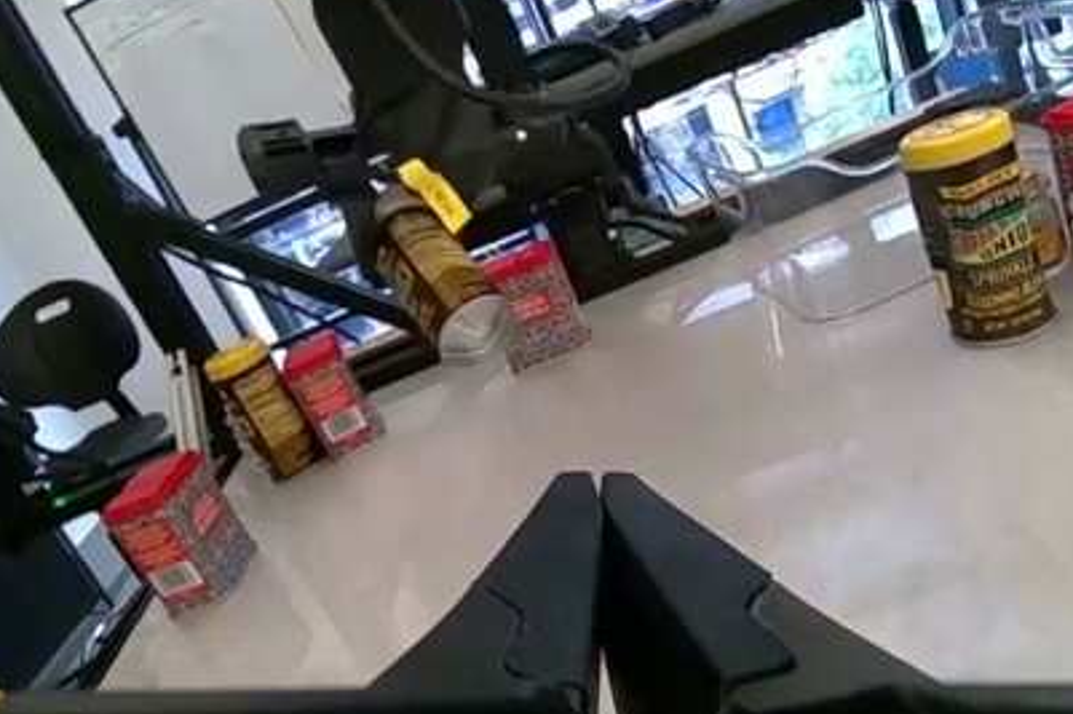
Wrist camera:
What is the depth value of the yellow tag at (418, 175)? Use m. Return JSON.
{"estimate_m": 0.480}
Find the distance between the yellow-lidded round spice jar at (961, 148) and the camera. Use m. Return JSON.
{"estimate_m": 0.397}
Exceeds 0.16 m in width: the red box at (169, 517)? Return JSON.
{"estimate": false}
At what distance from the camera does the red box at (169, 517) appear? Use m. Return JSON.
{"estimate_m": 0.518}
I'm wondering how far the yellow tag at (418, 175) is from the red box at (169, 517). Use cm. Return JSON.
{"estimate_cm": 25.2}
